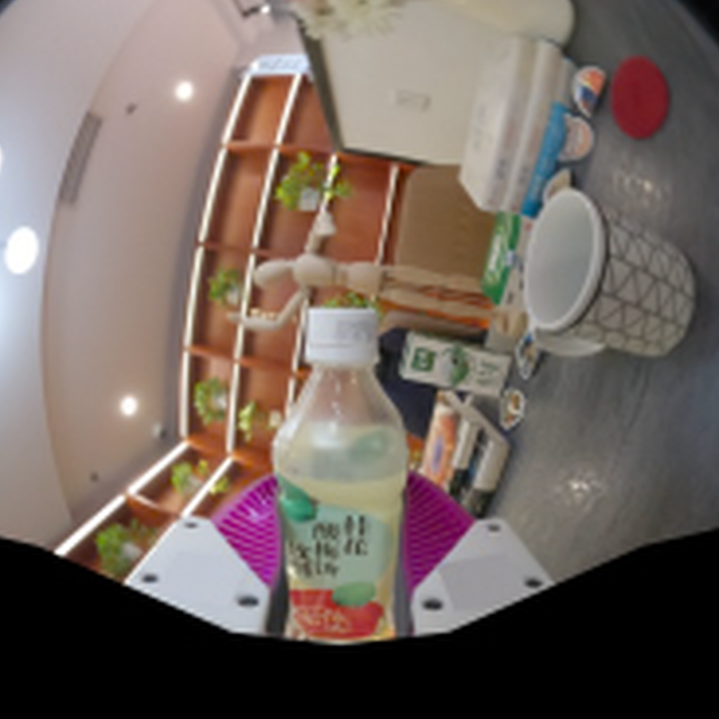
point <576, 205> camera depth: 0.14 m
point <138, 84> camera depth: 1.14 m
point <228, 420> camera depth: 2.59 m
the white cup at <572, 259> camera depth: 0.17 m
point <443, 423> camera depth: 0.47 m
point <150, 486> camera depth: 2.16 m
